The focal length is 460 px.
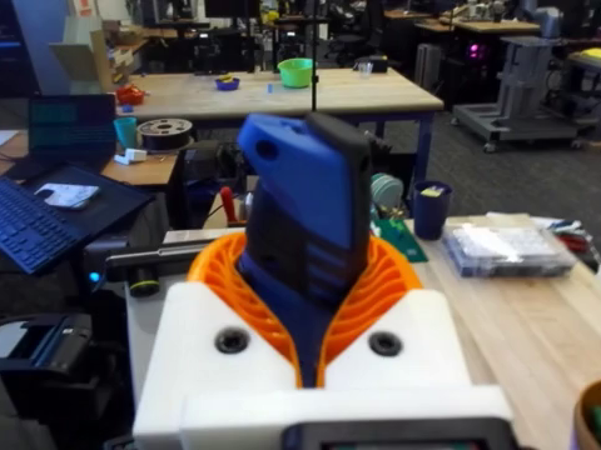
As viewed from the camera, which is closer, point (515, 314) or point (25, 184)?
point (515, 314)

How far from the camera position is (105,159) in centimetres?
153.3

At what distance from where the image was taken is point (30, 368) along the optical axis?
1.150 feet

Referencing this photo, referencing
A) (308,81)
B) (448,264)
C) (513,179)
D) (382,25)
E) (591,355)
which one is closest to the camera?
(591,355)

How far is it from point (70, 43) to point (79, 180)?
4.685 feet

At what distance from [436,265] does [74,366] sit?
605 millimetres

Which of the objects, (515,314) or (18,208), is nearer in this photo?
(515,314)

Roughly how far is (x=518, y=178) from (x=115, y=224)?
2786 millimetres

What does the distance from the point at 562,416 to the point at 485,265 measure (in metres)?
0.264

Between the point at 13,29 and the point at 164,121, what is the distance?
22.96 inches

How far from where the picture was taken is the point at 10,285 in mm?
2080

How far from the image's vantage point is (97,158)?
1.532m

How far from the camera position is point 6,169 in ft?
4.899

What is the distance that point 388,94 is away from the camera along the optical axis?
87.66 inches

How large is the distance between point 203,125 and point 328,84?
2.616 ft

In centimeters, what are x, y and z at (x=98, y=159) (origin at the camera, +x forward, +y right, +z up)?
(153.3, -68.2, 22.2)

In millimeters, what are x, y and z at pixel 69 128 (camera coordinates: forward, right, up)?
(1626, -828, 349)

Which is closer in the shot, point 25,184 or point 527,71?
point 25,184

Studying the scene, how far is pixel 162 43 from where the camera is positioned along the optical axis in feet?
12.502

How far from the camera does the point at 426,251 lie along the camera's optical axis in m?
0.839

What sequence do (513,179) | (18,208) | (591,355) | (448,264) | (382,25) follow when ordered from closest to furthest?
(591,355) < (448,264) < (18,208) < (513,179) < (382,25)

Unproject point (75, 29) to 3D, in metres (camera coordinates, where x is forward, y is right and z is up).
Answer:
(2.238, -1.113, 0.972)

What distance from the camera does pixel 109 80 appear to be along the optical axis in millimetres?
2313
